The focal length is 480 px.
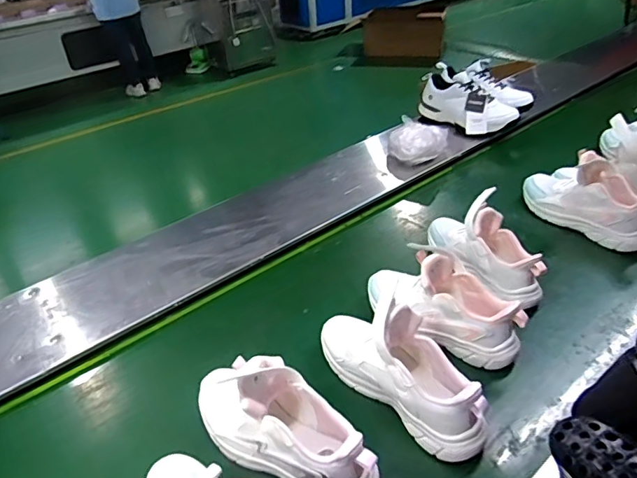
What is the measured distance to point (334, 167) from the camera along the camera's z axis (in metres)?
1.294

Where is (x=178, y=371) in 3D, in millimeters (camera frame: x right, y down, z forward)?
(-229, 216, 776)

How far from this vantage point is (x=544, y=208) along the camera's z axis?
3.529ft

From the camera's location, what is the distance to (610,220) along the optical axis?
959 mm

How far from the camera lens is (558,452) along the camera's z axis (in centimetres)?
49.5

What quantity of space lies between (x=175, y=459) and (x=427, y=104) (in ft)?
4.104

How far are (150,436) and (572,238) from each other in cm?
88.8

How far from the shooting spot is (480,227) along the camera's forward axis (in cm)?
86.0

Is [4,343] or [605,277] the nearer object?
[4,343]

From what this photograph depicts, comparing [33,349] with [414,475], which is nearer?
[414,475]

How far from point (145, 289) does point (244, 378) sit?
15.15 inches

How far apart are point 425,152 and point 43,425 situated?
3.310ft

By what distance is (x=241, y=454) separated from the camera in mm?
631

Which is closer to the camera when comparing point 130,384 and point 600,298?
point 130,384

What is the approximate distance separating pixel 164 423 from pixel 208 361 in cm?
11.6

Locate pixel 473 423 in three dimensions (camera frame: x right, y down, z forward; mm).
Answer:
(185, 221, 594)

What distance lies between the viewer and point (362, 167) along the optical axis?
132.9cm

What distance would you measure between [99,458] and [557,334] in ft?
2.390

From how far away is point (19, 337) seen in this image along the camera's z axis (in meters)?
0.823

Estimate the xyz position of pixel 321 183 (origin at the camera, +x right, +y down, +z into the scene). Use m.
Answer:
(0.007, -0.142, 1.221)

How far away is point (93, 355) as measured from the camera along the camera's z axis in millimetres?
795

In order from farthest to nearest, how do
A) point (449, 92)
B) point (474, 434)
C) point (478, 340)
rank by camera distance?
point (449, 92), point (478, 340), point (474, 434)

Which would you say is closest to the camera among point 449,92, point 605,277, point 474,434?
point 474,434
